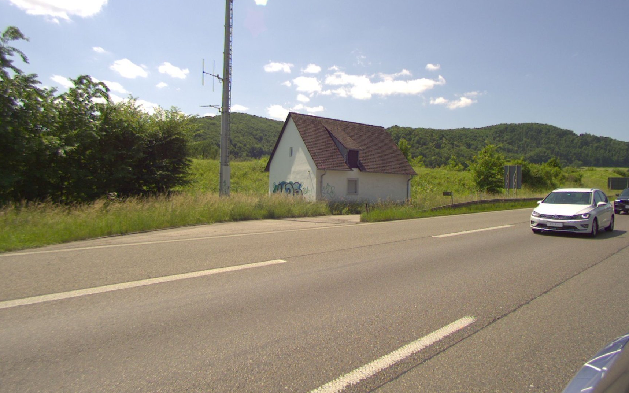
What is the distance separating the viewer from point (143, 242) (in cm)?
1002

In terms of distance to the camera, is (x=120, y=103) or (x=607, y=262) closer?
(x=607, y=262)

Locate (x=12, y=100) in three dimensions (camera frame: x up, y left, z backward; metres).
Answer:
(4.21, 13.78, -16.06)

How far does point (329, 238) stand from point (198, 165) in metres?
25.0

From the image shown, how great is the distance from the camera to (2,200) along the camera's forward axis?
14.7 meters

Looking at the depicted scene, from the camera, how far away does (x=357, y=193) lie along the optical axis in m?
27.3

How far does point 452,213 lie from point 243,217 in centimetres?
1213

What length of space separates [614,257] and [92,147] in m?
19.5

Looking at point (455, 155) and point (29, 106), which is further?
point (455, 155)

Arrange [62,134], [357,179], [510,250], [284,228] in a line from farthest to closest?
1. [357,179]
2. [62,134]
3. [284,228]
4. [510,250]

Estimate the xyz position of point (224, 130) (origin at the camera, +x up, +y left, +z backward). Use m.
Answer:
(4.01, 5.70, -22.67)

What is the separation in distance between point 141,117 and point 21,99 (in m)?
5.63

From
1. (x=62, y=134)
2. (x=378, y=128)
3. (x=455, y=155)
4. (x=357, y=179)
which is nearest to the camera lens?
(x=62, y=134)

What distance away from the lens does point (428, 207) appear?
20838 millimetres

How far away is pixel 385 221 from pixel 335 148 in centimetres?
1110

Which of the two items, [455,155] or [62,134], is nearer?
[62,134]

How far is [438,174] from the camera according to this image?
43.3 metres

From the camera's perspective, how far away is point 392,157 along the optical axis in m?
30.4

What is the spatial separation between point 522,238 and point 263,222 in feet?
33.7

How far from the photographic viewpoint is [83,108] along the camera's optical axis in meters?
17.2

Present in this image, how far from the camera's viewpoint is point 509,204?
27663 mm

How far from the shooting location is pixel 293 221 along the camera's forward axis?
56.5 feet

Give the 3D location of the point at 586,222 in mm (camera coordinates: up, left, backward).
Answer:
(-781, -8474, -11637)
